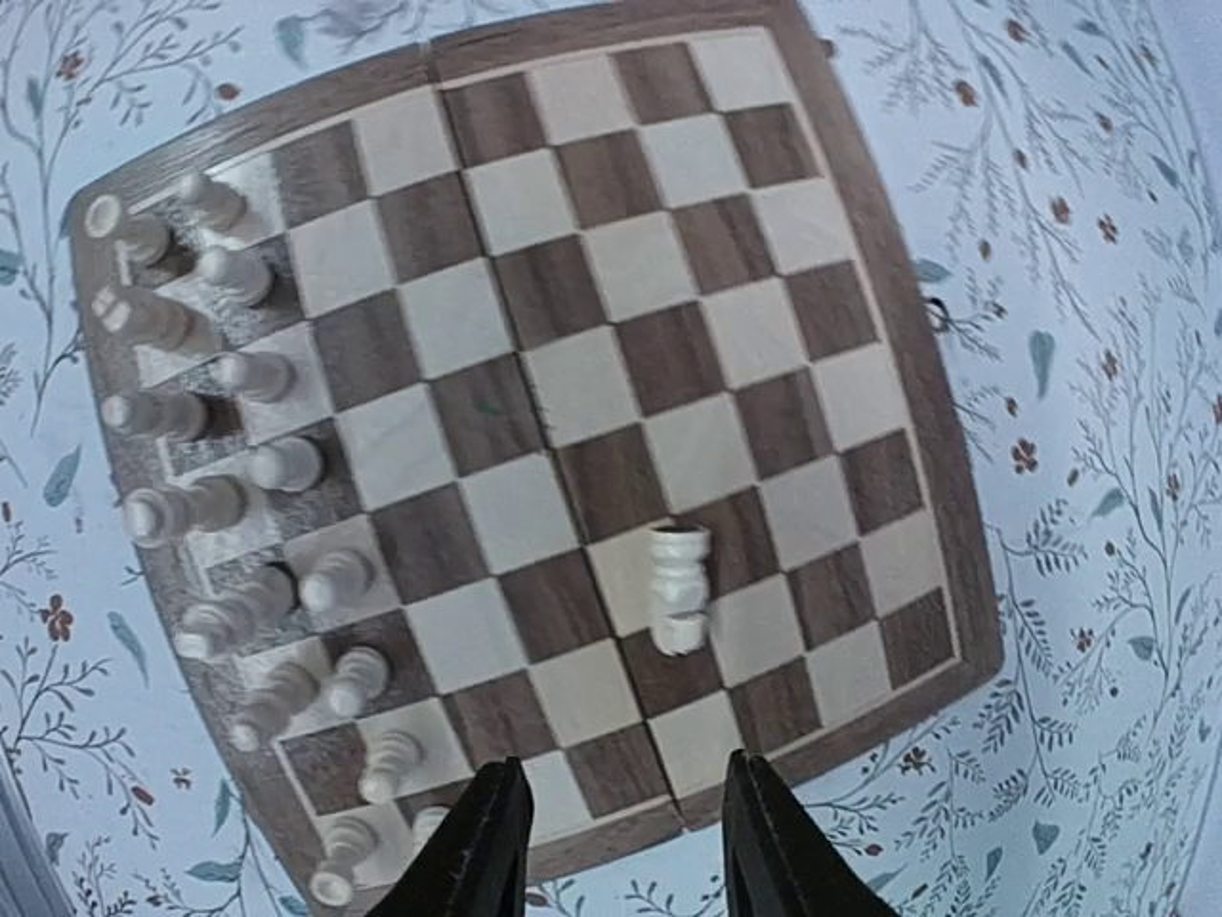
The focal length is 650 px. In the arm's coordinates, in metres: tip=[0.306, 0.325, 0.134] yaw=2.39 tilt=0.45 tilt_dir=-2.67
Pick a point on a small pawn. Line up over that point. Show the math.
Small pawn: pixel (210, 199)
Spot straight below the gripper: (567, 620)
Offset right in the picture ≈ -0.106 m
Offset up in the picture ≈ 0.130 m
Picture right, in the arm's axes = (cos(yaw), sin(yaw)) = (cos(2.39), sin(2.39)) = (-0.731, 0.683)
Picture up, in the arm's axes = (-sin(yaw), cos(yaw)) = (-0.683, -0.731)
Move = offset right × picture right + offset up × picture up = -0.106 × (-0.731, 0.683) + 0.130 × (-0.683, -0.731) = (-0.011, -0.167) m
Target = tip + move = (0.306, 0.325) + (-0.011, -0.167) = (0.295, 0.158) m
Distance to move = √((-0.011)² + (-0.167)²) = 0.167 m
Lined up before moving (within 0.02 m)? 0.167 ≥ 0.02, so no
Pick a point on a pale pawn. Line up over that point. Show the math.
Pale pawn: pixel (396, 753)
Spot straight below the gripper: (567, 620)
Offset right in the picture ≈ -0.056 m
Offset up in the picture ≈ -0.040 m
Picture right, in the arm's axes = (cos(yaw), sin(yaw)) = (cos(2.39), sin(2.39)) = (-0.731, 0.683)
Picture up, in the arm's axes = (-sin(yaw), cos(yaw)) = (-0.683, -0.731)
Move = offset right × picture right + offset up × picture up = -0.056 × (-0.731, 0.683) + (-0.040) × (-0.683, -0.731) = (0.068, -0.009) m
Target = tip + move = (0.306, 0.325) + (0.068, -0.009) = (0.374, 0.316) m
Distance to move = √(0.068² + (-0.009)²) = 0.069 m
Lined up before moving (within 0.02 m)? 0.069 ≥ 0.02, so no
